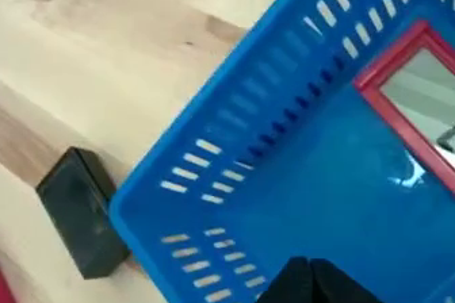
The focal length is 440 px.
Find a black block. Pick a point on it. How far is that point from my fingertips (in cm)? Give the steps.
Where the fingertips would meet: pixel (312, 276), depth ~ 10.9 cm
Black block: pixel (84, 210), depth ~ 22.4 cm
Ahead = object depth - fingertip depth = 22.4 - 10.9 = 11.5 cm
Right of the fingertips ~ -10.4 cm
Down from the fingertips ~ -1.4 cm
Total distance = sqrt(ahead**2 + right**2 + down**2) = sqrt(11.5**2 + (-10.4)**2 + (-1.4)**2) = 15.6 cm
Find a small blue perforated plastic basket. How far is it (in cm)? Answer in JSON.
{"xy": [404, 199], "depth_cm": 17.9}
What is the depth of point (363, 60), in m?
0.184
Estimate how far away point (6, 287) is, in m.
0.264
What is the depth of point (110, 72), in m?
0.250
